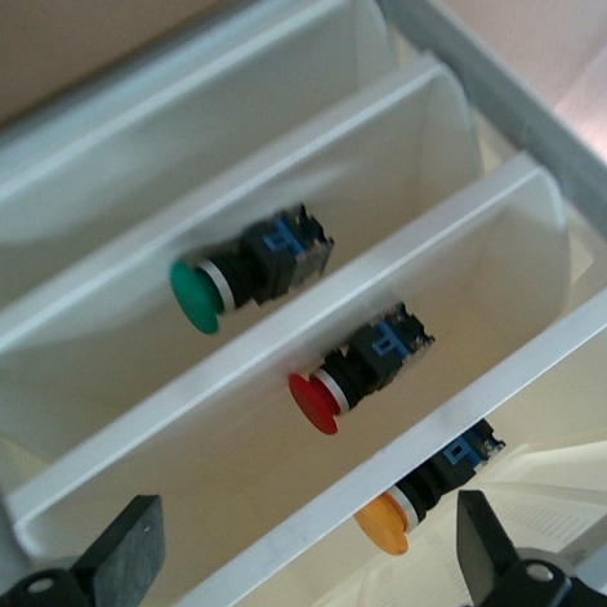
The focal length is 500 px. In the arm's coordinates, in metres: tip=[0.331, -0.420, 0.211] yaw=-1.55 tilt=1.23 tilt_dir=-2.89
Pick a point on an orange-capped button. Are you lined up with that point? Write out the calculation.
Orange-capped button: at (382, 526)
Spot straight below the gripper: (50, 74)
Offset right in the picture ≈ 0.015 m
Offset up in the picture ≈ -0.079 m
Picture right, in the arm's axes = (cos(yaw), sin(yaw)) = (cos(-1.55), sin(-1.55)) = (0.021, -1.000)
Picture up, in the arm's axes = (-sin(yaw), cos(yaw)) = (1.000, 0.021)
Move = offset right * picture right + offset up * picture up = 0.015 * (0.021, -1.000) + (-0.079) * (1.000, 0.021) = (-0.079, -0.017) m
Target = tip + move = (0.331, -0.420) + (-0.079, -0.017) = (0.252, -0.437) m
Length of the move = sqrt((-0.079)^2 + (-0.017)^2) = 0.081 m
Lined up (within 0.02 m)? 0.081 >= 0.02, so no
